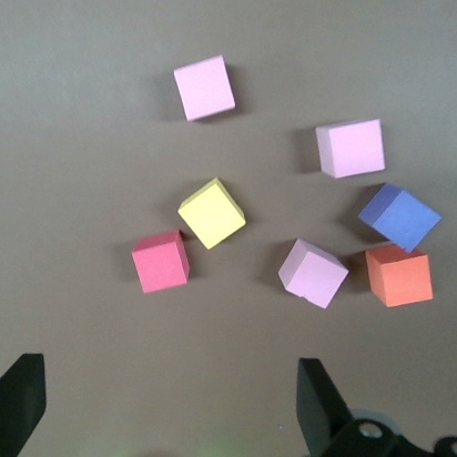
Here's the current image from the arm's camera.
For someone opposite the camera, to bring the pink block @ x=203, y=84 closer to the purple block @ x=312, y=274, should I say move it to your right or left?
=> Left
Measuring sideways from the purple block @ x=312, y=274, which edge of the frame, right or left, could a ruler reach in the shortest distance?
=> Right
